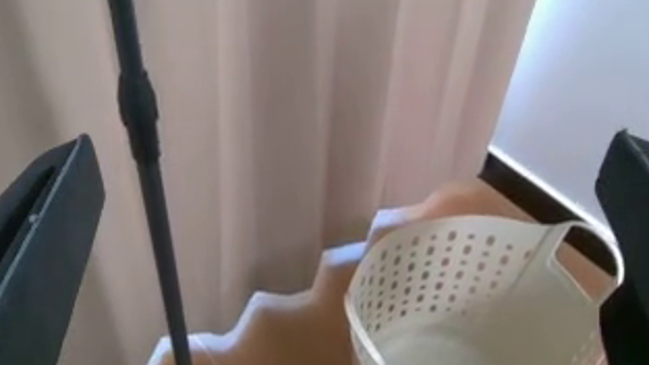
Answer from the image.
<question>Is the distance from the camera to point (525, 177) greater than the distance to point (328, 200)?</question>
<answer>yes</answer>
<question>How far off is point (480, 86) from whoever took this picture?</question>
<answer>approximately 1.48 m</answer>
<question>Distance from point (256, 177) to point (480, 86)?</question>
<answer>approximately 0.58 m</answer>
<question>Say the depth of point (448, 152).</question>
<answer>approximately 1.57 m</answer>
<question>Work out how far point (529, 44) is from the camera's viewpoint.</question>
<answer>approximately 1.46 m</answer>
<question>From the viewpoint of this shot, is point (276, 139) under 3 m away?</question>
<answer>yes</answer>
<question>How far is point (525, 177) located from point (529, 44)?</question>
<answer>approximately 0.33 m</answer>
<question>How long would a straight line from point (448, 152) to point (328, 200) be?</question>
<answer>approximately 0.37 m</answer>
